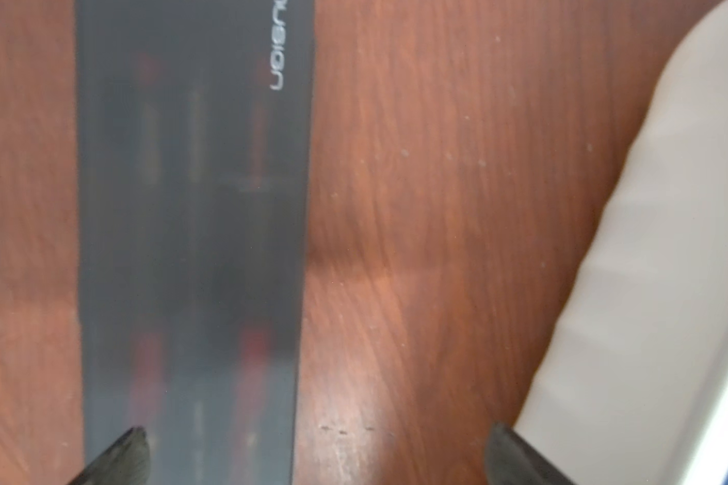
[INFO] fingers to the black pencil case at (191, 188) forward along the approach axis: 4.1 cm
[INFO] the black pencil case at (191, 188) lateral offset from the jaws: left 4.0 cm
